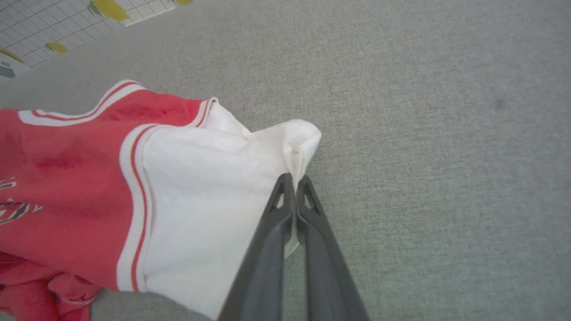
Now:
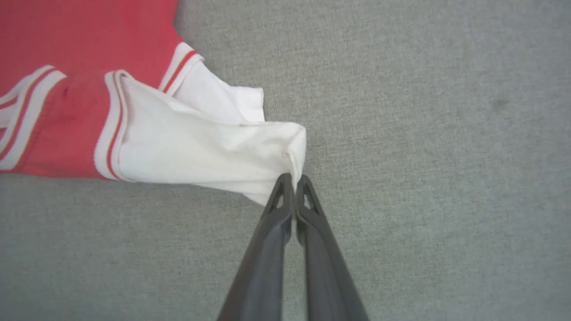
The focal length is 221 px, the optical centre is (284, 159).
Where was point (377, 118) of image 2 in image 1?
[494, 288]
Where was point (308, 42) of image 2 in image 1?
[392, 181]
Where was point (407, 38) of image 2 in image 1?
[517, 181]
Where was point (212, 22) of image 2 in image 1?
hidden
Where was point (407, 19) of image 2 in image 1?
[514, 158]
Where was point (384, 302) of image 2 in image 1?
out of view
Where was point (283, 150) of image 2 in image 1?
moved
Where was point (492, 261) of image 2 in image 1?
out of view
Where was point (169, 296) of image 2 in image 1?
out of view
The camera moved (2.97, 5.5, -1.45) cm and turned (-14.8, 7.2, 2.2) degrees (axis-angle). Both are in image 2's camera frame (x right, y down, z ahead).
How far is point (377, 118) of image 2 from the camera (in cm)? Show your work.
In image 1: (494, 288)
Lens distortion: too large to triangulate
Estimated depth: about 13.8 cm
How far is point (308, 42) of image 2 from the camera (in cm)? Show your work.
In image 1: (392, 181)
Lens distortion: small
Corrected for the turn = (392, 181) rotated by (14.8, -7.2, -2.2) degrees = (360, 120)
Parallax in y = 120 - 42 = 78 px
Pixels from centre = 120 - 159 = -39 px
Depth = (focal length * move down - pixels from centre * move ahead) / parallax = (221 * 5.5 - (-39) * (-1.45)) / 78 = (1215.5 - 56.55) / 78 = 1158.95 / 78 = 14.9 cm
